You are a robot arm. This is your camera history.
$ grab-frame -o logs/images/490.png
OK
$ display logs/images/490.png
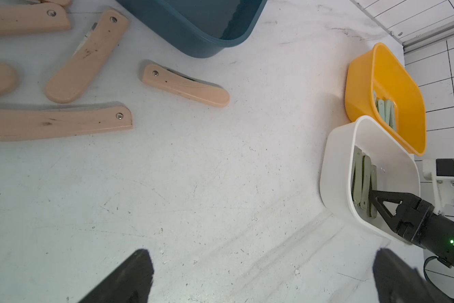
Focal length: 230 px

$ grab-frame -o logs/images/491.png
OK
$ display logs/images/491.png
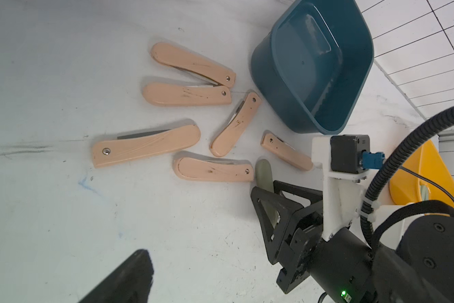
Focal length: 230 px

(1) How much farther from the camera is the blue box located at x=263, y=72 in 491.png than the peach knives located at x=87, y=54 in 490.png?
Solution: 0.082 metres.
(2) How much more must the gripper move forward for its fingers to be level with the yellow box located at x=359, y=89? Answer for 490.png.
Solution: 0.343 metres.
